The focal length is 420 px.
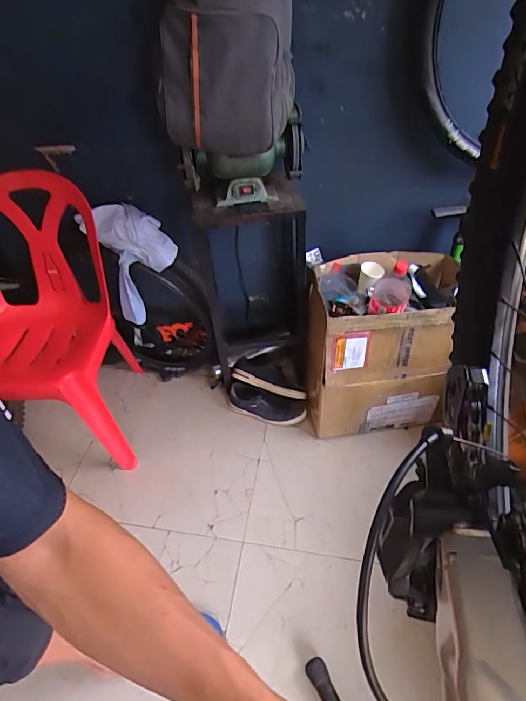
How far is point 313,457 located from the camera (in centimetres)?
132.6

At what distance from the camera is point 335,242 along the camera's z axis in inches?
52.52

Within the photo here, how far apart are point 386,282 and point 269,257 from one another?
1.535 feet

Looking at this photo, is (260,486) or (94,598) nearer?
(94,598)

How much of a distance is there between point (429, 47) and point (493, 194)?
0.624 m

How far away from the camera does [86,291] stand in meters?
1.299

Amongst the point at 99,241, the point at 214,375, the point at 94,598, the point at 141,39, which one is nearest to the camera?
the point at 94,598

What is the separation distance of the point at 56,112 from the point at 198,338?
81.3 centimetres

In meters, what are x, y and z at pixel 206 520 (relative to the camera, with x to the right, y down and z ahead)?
(-0.165, 0.494, 1.227)

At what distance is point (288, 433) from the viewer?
139.0cm

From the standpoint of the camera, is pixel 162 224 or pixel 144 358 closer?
pixel 162 224

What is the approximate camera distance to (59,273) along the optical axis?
127.9 cm

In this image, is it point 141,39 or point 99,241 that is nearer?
point 141,39

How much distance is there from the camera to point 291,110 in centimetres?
94.8

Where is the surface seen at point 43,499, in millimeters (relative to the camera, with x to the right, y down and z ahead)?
(-163, 111, 315)

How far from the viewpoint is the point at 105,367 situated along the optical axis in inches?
64.05

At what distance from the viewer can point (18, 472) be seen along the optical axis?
300 mm

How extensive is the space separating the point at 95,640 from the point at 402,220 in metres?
1.165

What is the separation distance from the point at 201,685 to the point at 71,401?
0.907 meters

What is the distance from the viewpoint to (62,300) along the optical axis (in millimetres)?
1300

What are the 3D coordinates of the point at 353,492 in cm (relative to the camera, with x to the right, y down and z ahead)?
(26.3, 41.2, 123.1)

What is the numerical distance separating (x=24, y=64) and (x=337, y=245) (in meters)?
0.994

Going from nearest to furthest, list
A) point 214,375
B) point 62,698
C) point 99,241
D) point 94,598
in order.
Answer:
point 94,598
point 62,698
point 99,241
point 214,375
